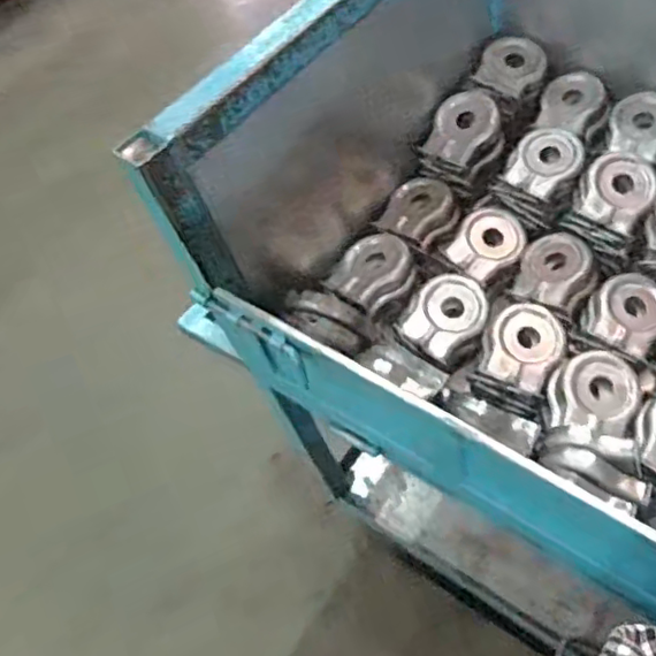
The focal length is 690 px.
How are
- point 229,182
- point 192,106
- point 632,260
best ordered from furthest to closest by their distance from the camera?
point 632,260, point 229,182, point 192,106

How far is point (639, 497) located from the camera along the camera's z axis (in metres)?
0.686

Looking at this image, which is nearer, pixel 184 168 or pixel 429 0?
pixel 184 168

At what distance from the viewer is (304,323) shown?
87.5 centimetres

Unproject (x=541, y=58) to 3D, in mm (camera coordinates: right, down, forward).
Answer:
(327, -414, 992)

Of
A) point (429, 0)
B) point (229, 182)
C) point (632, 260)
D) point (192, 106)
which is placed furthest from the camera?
point (429, 0)

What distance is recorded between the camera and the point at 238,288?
0.829 m

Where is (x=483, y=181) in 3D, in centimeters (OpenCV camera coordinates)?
(23.2, -21.7, 97.6)

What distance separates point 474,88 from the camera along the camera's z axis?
99.5 centimetres

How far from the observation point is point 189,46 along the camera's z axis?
8.689 feet

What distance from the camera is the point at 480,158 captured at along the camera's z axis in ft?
3.180

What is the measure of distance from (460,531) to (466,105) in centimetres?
81.5

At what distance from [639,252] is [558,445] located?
302 millimetres

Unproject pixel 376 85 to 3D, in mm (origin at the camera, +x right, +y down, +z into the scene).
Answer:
(74, -348, 972)

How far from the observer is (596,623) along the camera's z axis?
115.7 cm

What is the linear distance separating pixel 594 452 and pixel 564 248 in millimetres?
314

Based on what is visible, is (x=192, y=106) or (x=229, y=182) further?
(x=229, y=182)

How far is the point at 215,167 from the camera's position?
29.24 inches

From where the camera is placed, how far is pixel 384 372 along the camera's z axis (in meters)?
0.830

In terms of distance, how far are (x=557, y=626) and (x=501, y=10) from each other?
1.056 metres

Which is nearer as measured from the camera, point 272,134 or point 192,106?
point 192,106

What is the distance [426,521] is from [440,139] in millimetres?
765

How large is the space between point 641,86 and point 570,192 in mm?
218
